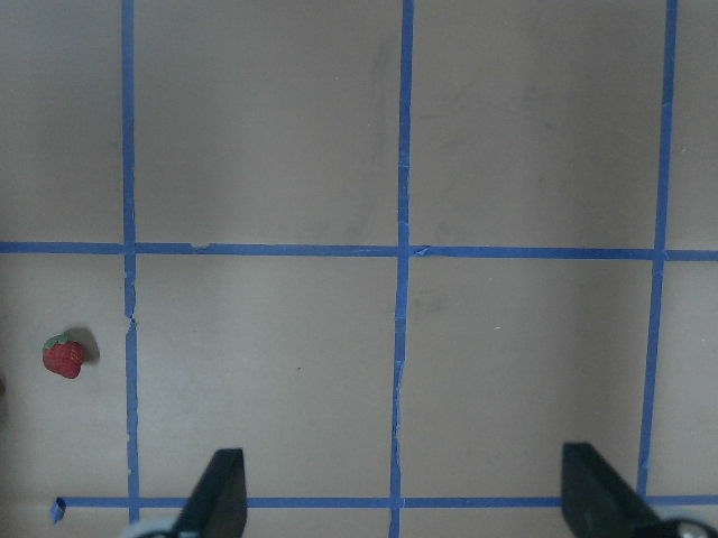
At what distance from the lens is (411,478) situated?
0.488 meters

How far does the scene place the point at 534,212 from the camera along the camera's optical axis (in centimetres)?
46.8

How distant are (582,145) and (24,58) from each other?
491 millimetres

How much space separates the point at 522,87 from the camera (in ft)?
1.500

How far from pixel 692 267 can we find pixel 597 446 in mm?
188

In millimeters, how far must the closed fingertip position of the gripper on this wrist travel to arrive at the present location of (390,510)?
370

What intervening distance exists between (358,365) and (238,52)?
0.969 feet

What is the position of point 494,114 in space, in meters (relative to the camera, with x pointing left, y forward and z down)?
(-0.118, 0.459, -0.137)

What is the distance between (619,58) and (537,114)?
3.42 inches

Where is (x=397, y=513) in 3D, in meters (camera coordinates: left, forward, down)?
(-0.035, 0.490, 0.229)

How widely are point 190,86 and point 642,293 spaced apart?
44.4 cm

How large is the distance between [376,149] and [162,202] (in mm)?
194

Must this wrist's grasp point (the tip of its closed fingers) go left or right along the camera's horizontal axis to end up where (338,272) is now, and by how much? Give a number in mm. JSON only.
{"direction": "left", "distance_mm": 32}

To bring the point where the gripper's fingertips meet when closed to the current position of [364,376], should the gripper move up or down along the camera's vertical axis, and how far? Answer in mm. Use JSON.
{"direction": "down", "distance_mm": 39}

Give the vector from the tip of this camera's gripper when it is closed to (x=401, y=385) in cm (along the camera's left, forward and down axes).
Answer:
(-2.5, 31.9, 4.7)

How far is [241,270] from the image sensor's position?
46.5 centimetres

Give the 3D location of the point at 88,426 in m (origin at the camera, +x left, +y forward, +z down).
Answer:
(0.248, 0.473, 0.142)

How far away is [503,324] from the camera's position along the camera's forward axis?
47.7cm

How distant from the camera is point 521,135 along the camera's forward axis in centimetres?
46.1

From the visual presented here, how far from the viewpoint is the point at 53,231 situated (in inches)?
17.95

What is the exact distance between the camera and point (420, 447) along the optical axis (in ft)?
1.592

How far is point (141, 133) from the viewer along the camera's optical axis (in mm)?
451
